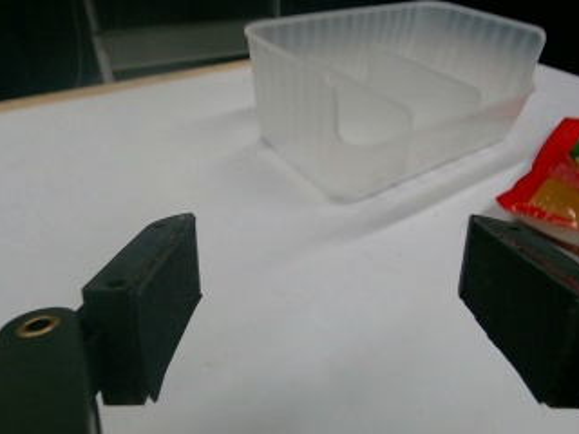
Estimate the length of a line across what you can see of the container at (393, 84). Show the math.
Actual size ≈ 24.7 cm
Opposite edges: (259, 115), (532, 81)
Size in pixels = √((532 - 259)² + (115 - 81)²) = 275 px
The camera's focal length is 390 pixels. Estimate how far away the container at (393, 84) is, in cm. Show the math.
Distance = focal length · actual size / size in pixels = 390 · 24.7 / 275 = 35.0 cm
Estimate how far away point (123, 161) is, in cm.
32.1
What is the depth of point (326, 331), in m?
0.208
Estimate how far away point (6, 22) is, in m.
1.242
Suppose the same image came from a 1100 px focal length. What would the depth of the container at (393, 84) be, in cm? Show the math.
Distance = focal length · actual size / size in pixels = 1100 · 24.7 / 275 = 98.8 cm
